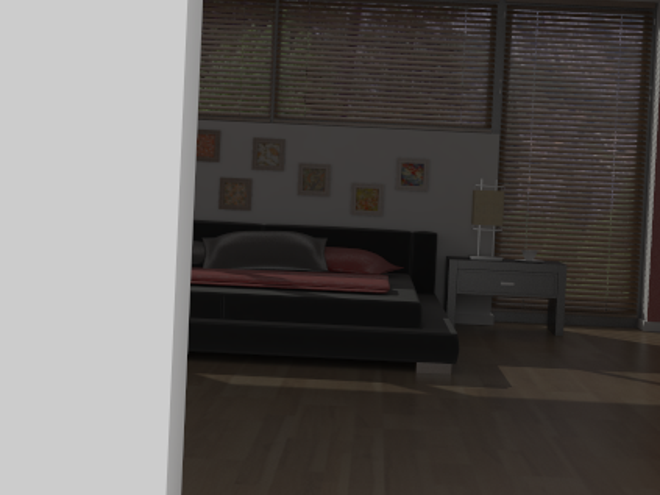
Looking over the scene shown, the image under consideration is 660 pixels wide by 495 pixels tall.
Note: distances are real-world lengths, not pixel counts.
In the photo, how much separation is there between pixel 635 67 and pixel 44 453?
7.06 m

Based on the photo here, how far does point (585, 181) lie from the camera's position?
896 centimetres

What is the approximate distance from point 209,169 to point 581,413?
3960 mm

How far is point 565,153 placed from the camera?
29.4 feet

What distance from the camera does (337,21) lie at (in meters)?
8.91

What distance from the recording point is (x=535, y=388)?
5.95m

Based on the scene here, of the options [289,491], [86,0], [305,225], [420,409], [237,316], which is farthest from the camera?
[305,225]

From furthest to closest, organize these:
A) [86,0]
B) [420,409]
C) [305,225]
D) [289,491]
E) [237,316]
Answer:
[305,225], [237,316], [420,409], [289,491], [86,0]

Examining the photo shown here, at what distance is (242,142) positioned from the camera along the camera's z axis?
8.69 m

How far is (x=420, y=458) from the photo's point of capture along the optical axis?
428 cm

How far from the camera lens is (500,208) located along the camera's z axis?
836 cm

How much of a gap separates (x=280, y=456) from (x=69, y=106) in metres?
2.04

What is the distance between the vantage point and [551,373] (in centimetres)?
645

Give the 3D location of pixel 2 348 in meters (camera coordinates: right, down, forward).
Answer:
(-0.57, 0.18, 2.42)

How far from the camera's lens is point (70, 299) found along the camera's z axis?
241 centimetres

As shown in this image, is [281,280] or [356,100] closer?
[281,280]

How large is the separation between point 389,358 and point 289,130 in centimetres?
276

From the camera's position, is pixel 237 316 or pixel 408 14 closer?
pixel 237 316

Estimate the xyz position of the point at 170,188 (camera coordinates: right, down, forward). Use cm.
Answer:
(-27, -10, 239)

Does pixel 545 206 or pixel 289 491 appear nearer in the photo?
pixel 289 491

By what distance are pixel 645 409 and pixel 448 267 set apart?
9.57 ft

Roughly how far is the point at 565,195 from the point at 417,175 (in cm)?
101

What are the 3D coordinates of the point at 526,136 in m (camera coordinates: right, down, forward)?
(1.27, -0.72, 8.92)
